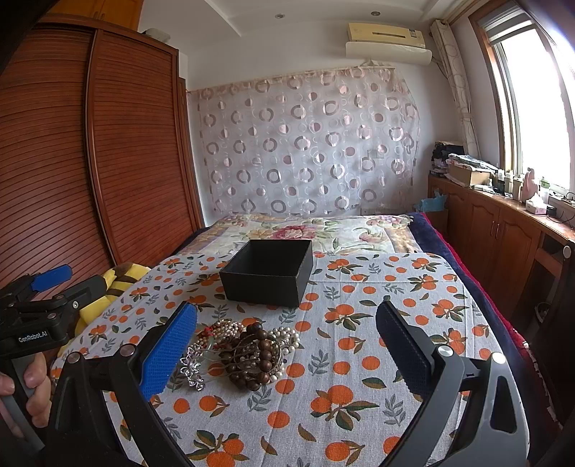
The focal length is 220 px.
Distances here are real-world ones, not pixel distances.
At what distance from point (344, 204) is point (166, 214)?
165.5 cm

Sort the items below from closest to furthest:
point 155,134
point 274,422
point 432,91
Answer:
point 274,422
point 155,134
point 432,91

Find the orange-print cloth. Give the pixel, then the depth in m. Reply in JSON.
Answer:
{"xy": [359, 323], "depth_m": 0.276}

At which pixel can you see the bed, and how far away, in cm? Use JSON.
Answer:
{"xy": [359, 388], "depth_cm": 18.6}

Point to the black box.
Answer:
(268,273)

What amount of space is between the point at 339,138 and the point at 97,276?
216.9cm

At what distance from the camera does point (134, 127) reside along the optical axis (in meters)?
0.837

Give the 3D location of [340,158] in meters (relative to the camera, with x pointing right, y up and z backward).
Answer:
(0.524, 0.814, -2.003)

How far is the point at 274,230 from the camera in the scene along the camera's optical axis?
4.613 ft

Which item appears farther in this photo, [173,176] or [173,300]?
[173,176]

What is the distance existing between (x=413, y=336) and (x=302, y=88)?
2294 millimetres

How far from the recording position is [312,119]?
1890 mm

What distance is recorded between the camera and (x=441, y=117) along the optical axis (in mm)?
1585

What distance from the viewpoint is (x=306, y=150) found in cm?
202.8

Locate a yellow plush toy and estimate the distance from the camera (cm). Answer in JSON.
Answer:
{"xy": [111, 287], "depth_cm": 52.5}

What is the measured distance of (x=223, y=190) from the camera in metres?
2.327

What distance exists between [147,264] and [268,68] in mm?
2117

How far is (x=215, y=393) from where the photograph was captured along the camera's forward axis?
0.641 feet

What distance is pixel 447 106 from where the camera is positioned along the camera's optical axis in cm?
151.0

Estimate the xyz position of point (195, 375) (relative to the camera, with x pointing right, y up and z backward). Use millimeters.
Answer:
(-111, -162, -218)

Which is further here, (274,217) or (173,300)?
(274,217)
